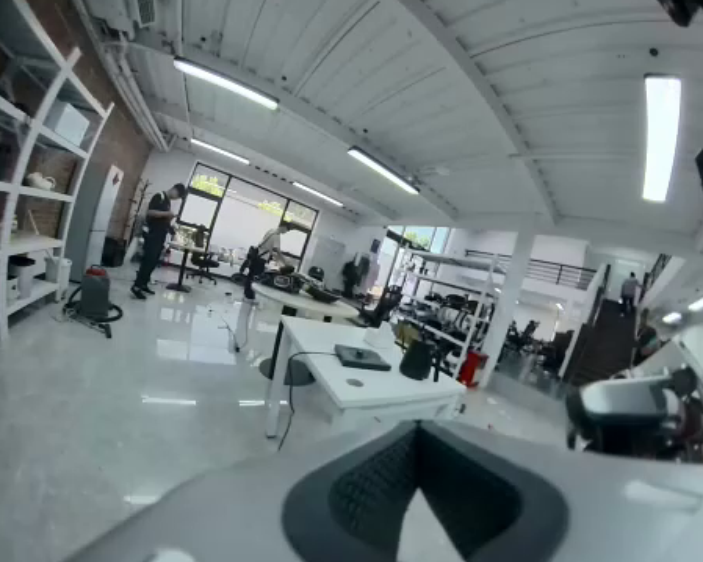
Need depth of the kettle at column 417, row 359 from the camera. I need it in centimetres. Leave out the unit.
84.0
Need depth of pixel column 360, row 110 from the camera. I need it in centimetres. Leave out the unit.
242.0
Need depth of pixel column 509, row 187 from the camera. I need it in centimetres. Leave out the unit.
264.1
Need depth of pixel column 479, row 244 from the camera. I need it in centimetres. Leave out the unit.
508.6
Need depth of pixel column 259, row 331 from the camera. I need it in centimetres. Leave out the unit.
315.7
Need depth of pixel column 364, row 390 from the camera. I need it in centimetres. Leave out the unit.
66.3
